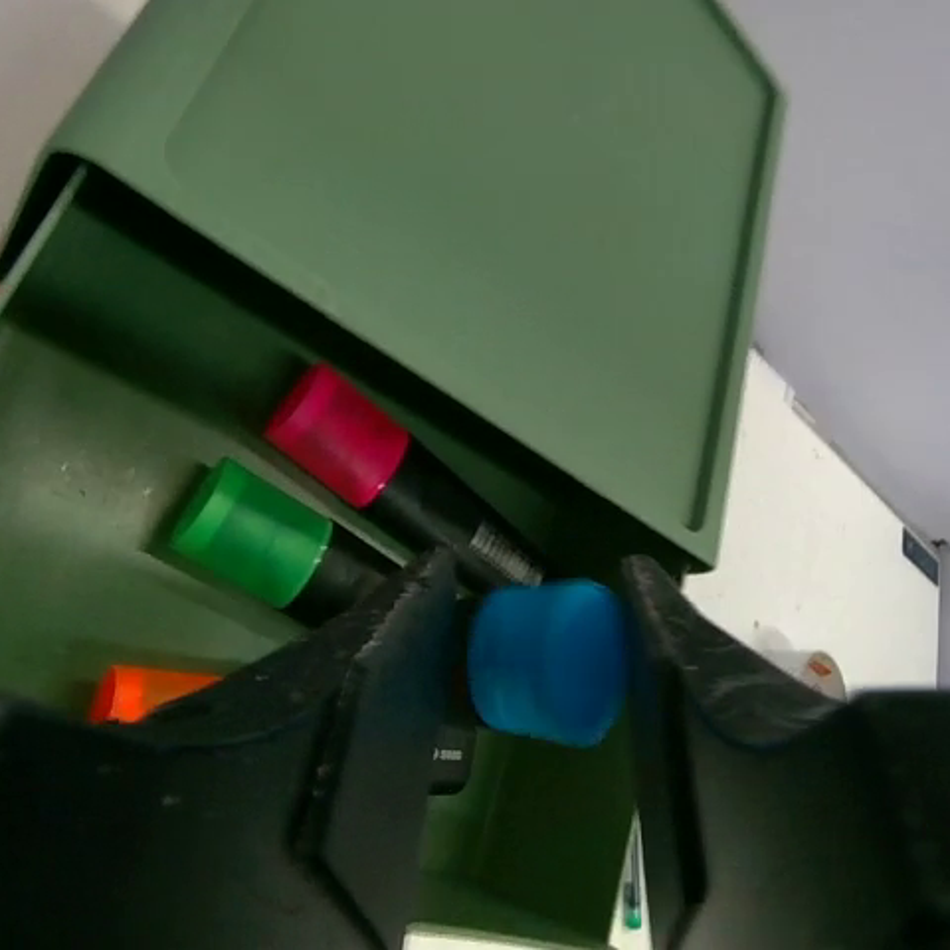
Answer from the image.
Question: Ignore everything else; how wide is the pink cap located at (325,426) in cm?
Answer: 3.4 centimetres

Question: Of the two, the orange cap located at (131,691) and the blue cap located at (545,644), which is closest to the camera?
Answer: the blue cap

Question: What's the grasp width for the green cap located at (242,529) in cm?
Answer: 3.3 centimetres

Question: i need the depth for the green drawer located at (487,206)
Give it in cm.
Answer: 18.7 centimetres

